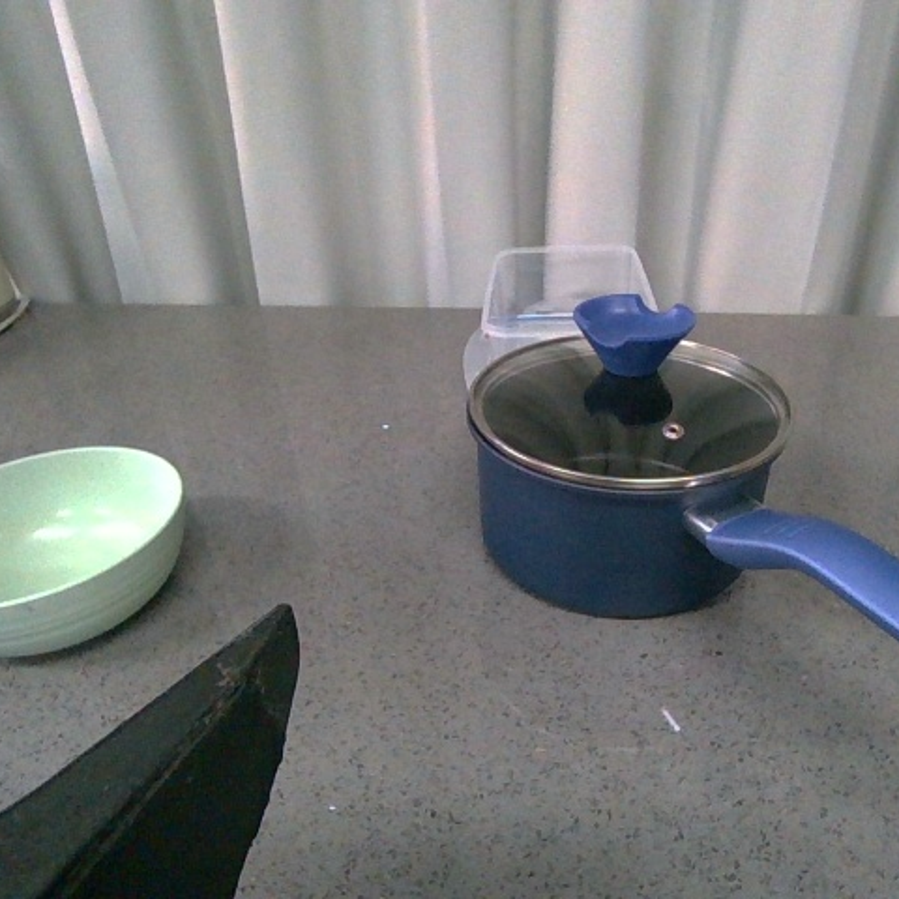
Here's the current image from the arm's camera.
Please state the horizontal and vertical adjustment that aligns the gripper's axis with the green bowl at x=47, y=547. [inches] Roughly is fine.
Go 11 inches left and 7 inches down.
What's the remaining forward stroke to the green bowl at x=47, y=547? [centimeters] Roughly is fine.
Estimated 25 centimeters.
